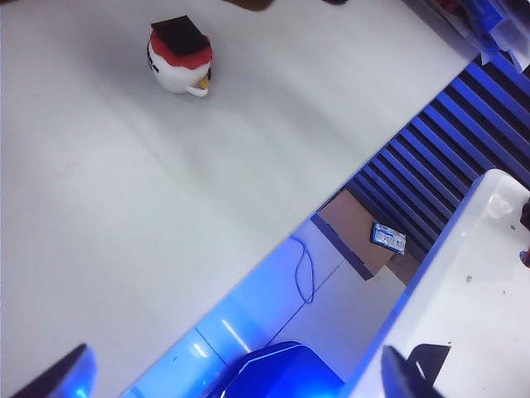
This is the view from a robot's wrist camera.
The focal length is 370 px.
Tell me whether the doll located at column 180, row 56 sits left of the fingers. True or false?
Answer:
true
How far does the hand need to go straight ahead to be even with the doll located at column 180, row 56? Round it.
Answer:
roughly 26 cm
